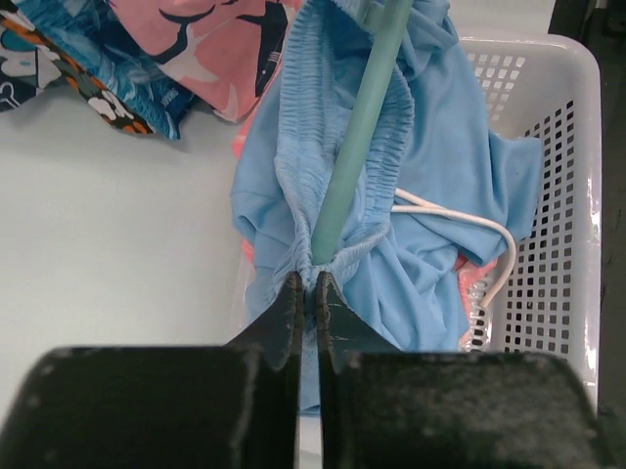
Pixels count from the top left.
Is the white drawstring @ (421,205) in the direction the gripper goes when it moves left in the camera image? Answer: no
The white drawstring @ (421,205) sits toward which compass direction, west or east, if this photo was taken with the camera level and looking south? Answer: west
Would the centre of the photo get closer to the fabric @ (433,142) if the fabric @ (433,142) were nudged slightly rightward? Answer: no
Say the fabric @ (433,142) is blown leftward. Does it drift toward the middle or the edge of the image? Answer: the middle
